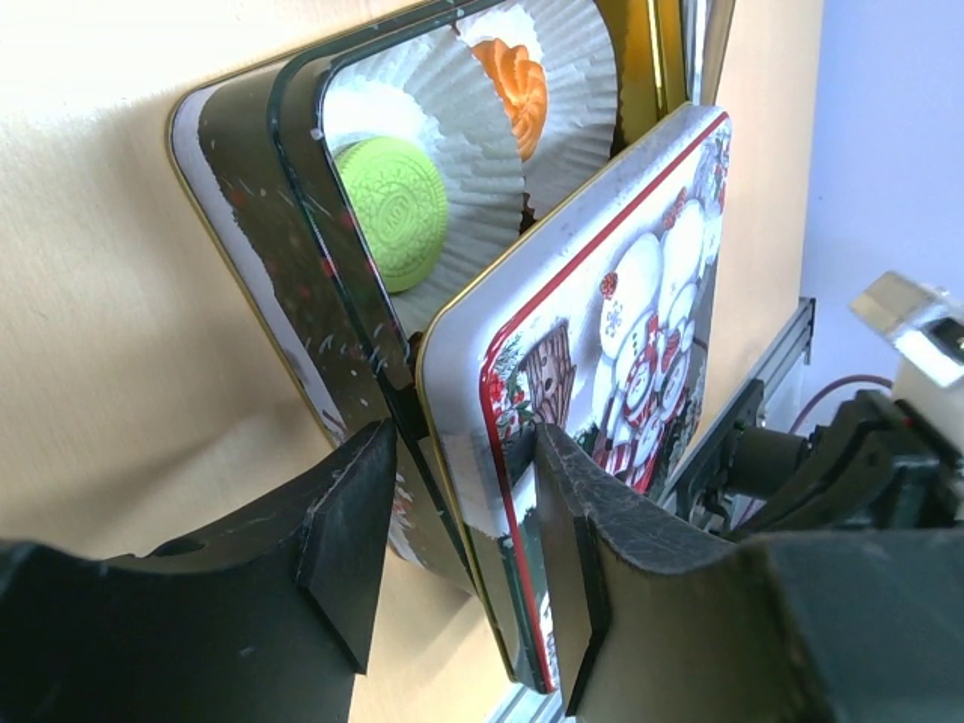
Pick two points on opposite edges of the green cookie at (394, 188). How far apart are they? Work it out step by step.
Real size ≈ 4.0 cm
Opposite edges: (375, 139), (428, 272)
Apparent size = √((428 - 375)² + (272 - 139)²) = 143 px
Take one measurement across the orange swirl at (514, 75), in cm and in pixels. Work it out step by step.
Real size ≈ 3.3 cm
Opposite edges: (497, 39), (541, 133)
Apparent size = √((541 - 497)² + (133 - 39)²) = 104 px
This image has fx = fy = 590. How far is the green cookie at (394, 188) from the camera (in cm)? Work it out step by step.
Distance from the camera = focal length × real size / apparent size = 590 × 4.0 / 143 = 16.5 cm
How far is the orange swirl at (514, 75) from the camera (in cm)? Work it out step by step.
Distance from the camera = focal length × real size / apparent size = 590 × 3.3 / 104 = 18.7 cm
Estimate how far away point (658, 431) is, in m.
0.228
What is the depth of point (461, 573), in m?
0.166
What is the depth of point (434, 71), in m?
0.153
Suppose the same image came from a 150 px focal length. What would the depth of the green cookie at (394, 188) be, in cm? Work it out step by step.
Distance from the camera = focal length × real size / apparent size = 150 × 4.0 / 143 = 4.2 cm
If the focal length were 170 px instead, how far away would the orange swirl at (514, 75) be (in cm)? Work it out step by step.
Distance from the camera = focal length × real size / apparent size = 170 × 3.3 / 104 = 5.4 cm
